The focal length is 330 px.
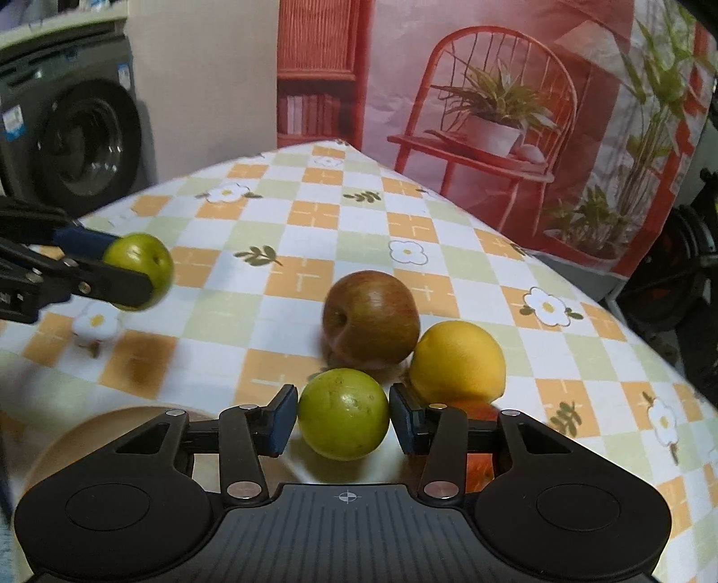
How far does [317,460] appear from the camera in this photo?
18.2cm

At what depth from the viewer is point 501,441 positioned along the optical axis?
7.9cm

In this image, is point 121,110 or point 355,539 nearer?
point 355,539

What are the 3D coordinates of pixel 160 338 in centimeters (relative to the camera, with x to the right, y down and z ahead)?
(-14.1, 1.9, 23.0)

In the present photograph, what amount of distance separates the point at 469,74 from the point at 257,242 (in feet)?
2.14

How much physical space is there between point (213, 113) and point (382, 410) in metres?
1.21

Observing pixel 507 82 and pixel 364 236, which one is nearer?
pixel 364 236

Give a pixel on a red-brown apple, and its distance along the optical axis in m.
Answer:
[370,319], 0.194 m

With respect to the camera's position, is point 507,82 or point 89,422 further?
point 507,82

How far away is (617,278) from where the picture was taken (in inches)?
35.32

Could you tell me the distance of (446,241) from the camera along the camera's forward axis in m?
0.35

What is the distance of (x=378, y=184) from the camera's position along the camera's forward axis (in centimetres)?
43.6

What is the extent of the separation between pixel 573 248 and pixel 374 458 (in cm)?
101.2

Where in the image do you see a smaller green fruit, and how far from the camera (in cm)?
(343, 417), 13.2 cm

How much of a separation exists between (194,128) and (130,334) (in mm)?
1102

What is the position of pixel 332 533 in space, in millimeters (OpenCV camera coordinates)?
(-2, 35, 45)

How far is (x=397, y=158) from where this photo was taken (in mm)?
767

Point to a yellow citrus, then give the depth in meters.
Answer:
(456, 361), 0.181 meters

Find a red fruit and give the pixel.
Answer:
(480, 411)

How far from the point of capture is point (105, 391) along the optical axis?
0.19m

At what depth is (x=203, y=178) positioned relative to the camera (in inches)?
16.51
